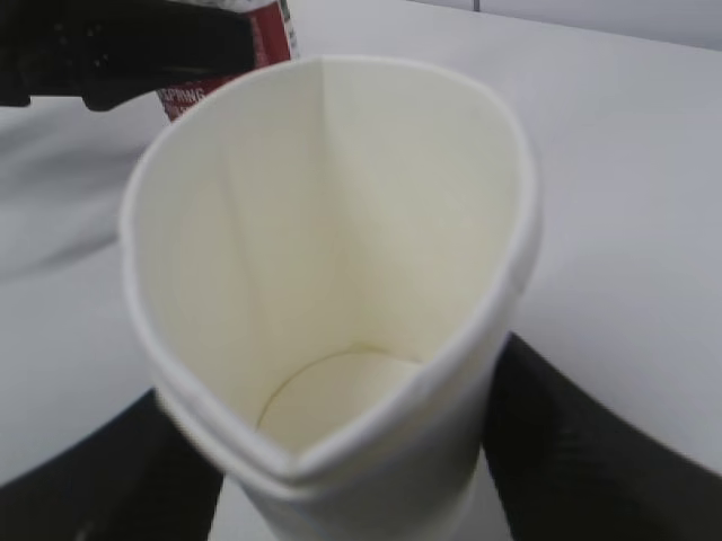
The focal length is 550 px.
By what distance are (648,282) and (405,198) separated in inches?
5.05

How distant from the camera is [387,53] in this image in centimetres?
44.2

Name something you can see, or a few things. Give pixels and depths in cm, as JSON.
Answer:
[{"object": "cup", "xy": [337, 282], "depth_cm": 14.6}]

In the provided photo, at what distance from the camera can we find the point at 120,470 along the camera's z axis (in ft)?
0.233

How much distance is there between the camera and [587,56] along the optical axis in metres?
0.372

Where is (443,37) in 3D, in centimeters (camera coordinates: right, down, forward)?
(6.5, -17.1, 44.8)

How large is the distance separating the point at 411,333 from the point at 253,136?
71 mm

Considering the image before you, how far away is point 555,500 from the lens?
8.2cm

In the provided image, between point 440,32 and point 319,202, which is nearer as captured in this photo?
point 319,202

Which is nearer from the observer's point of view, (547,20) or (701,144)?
(701,144)

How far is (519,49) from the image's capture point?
403 mm

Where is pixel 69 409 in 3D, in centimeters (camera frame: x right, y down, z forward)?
(-10.7, 5.8, 20.3)

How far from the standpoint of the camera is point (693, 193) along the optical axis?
0.241 m

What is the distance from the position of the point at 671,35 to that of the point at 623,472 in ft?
1.289

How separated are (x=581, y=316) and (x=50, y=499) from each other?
0.175m

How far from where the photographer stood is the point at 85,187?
344 mm

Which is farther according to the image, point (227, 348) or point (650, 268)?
point (650, 268)

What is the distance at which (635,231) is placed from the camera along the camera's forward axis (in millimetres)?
228
